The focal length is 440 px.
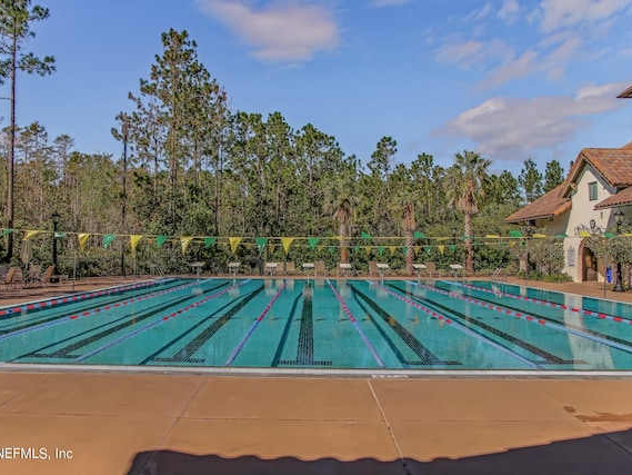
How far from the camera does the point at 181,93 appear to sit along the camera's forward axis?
1030 inches

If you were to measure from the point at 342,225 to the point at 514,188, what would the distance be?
35521mm

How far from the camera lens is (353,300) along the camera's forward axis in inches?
553

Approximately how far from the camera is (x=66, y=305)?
12169mm

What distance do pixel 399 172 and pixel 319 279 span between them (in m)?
24.5

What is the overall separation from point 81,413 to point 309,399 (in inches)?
82.6

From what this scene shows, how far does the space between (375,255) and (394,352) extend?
18306 millimetres

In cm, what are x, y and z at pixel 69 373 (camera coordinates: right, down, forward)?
(-301, 165, 530)

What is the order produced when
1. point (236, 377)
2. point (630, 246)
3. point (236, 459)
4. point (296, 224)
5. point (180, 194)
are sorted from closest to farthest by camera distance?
point (236, 459) → point (236, 377) → point (630, 246) → point (180, 194) → point (296, 224)

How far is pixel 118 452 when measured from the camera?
124 inches

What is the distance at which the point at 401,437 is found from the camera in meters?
3.48

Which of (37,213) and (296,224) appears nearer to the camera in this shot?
(296,224)

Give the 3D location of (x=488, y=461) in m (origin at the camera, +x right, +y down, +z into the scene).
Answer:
(1.20, 1.56, 3.10)

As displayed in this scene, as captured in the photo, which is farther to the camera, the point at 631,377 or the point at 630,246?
the point at 630,246

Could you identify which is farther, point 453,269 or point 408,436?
point 453,269

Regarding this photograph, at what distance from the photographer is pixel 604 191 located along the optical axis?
60.7 feet

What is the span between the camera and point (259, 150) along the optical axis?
32126 mm

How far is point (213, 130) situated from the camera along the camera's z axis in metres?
28.7

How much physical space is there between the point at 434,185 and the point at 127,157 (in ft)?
103

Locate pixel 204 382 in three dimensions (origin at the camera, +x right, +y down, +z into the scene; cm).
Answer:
(-126, 163, 496)

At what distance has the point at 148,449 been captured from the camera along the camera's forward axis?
3.20 m

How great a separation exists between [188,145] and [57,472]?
92.6ft

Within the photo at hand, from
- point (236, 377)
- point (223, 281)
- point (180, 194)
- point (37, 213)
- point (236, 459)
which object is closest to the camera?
point (236, 459)
